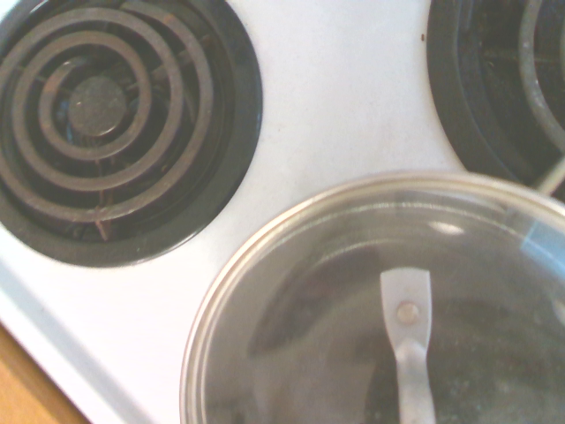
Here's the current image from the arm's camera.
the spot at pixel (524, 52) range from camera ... 11 inches
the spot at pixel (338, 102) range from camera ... 12 inches
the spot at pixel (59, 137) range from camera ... 12 inches
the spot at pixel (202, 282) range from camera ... 12 inches
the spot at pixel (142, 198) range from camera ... 12 inches
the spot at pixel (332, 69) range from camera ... 12 inches
